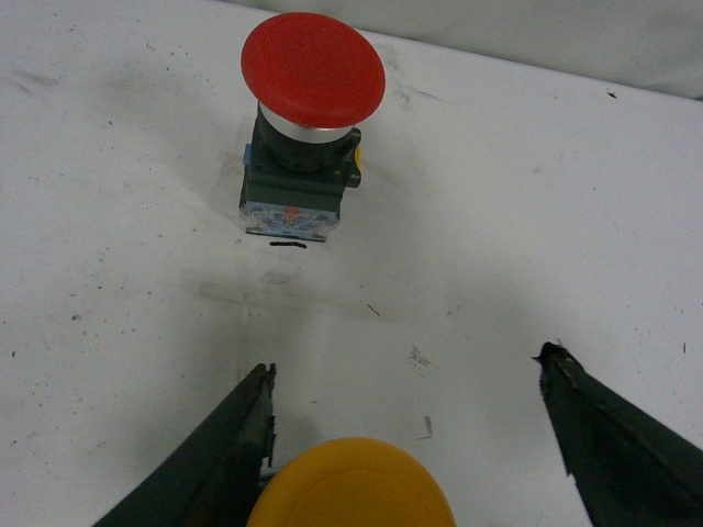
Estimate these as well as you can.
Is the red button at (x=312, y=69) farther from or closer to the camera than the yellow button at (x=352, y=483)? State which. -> farther
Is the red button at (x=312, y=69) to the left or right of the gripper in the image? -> left
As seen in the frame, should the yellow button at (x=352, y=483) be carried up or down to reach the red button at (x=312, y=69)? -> up
